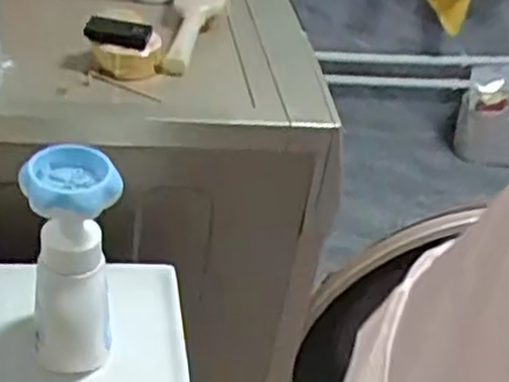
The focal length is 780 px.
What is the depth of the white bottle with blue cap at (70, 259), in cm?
60.5
